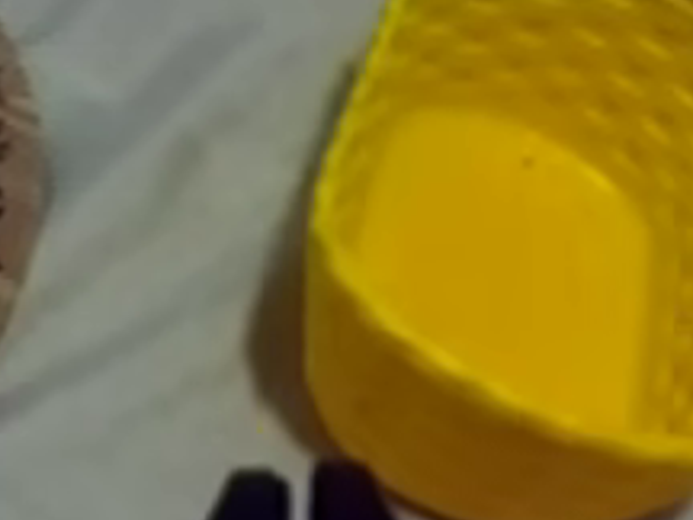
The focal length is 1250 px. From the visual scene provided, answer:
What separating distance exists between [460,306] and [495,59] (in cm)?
10.9

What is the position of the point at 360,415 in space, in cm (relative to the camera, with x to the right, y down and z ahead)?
(0.5, 4.9, 39.6)

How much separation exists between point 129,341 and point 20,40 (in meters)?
0.144

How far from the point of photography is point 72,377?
42.0cm

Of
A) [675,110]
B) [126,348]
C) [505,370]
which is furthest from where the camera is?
[675,110]

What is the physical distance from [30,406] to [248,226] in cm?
11.4

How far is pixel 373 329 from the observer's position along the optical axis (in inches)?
13.65

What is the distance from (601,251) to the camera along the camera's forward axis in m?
0.522

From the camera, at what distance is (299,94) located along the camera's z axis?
52.0 centimetres

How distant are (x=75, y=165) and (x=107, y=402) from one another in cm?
10.1

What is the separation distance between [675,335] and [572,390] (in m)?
0.049

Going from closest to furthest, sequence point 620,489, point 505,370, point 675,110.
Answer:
point 620,489
point 505,370
point 675,110

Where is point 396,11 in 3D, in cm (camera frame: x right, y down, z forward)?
(1.7, -8.5, 42.4)

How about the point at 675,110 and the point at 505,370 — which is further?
the point at 675,110

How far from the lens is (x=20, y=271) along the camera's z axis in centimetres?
42.5

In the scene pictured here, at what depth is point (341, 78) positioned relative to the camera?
53.2 cm

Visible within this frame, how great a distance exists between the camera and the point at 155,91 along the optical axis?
500 mm

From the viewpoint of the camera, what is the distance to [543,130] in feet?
1.777

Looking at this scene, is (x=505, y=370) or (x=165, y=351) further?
(x=505, y=370)

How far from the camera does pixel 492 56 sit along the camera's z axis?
0.519 meters

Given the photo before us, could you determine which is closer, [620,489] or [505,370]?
[620,489]

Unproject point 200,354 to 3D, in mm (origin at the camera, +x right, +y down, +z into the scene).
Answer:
(-52, 34, 440)

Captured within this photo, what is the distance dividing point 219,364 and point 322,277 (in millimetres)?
95
